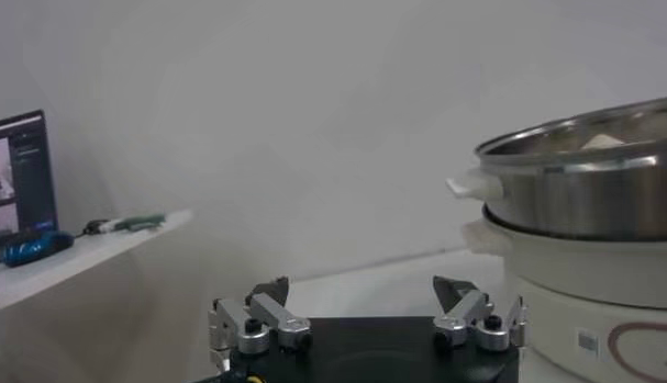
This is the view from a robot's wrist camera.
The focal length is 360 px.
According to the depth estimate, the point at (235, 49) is 70.8 cm from the camera.
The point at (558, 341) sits 32.2 cm from the camera.
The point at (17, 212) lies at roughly 69.7 cm from the camera.
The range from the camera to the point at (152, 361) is 87.5 cm.
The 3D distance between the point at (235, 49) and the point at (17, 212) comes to 52.2 cm.
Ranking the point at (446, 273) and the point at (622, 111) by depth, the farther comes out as the point at (446, 273).
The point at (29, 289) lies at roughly 36.7 cm from the camera.
